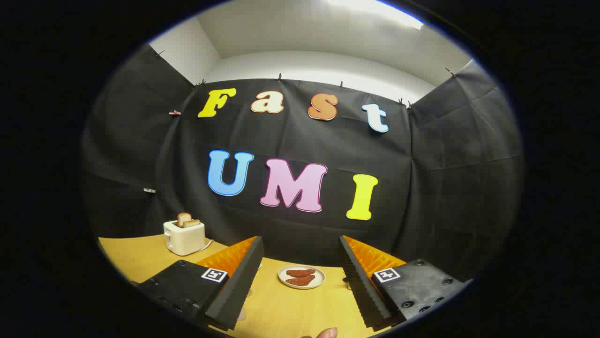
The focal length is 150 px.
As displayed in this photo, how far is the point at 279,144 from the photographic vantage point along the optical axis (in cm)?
88.8

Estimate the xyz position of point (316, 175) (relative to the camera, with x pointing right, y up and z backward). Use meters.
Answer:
(0.068, -0.004, -0.848)

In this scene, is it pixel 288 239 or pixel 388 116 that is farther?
pixel 388 116

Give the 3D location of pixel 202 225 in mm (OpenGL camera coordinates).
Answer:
(-518, -290, -615)

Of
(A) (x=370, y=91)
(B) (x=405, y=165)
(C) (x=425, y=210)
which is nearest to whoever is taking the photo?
(C) (x=425, y=210)

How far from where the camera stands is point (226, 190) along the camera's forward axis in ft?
2.75

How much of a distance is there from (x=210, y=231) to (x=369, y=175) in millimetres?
1075

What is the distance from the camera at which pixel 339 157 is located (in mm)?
876

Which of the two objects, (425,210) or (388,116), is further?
(388,116)

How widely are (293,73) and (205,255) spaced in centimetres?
160.5

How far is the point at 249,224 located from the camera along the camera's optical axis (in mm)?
799

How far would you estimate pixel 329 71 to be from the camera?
109.2cm

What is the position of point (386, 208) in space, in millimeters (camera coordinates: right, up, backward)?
(501, -231, -825)

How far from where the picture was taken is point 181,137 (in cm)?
91.1

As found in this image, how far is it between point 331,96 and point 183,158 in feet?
4.00

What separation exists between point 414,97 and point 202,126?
1.98 metres

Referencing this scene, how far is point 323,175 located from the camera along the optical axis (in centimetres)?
85.4

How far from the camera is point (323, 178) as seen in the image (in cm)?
85.0

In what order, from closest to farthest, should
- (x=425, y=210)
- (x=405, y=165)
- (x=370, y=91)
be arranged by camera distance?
(x=425, y=210)
(x=405, y=165)
(x=370, y=91)

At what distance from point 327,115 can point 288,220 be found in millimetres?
784

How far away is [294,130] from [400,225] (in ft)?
3.19

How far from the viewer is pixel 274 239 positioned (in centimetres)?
78.4
